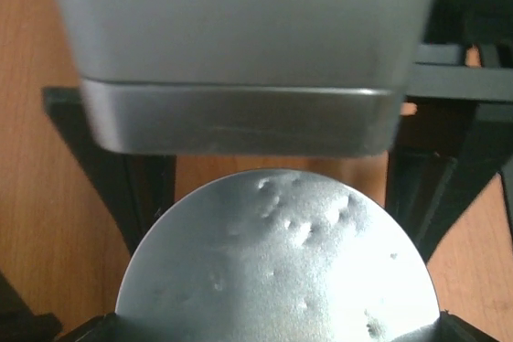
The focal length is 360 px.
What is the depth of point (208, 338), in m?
0.089
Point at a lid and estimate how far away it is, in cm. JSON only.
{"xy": [276, 300], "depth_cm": 8.9}
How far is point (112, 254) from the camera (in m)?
0.199
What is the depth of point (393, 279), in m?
0.089
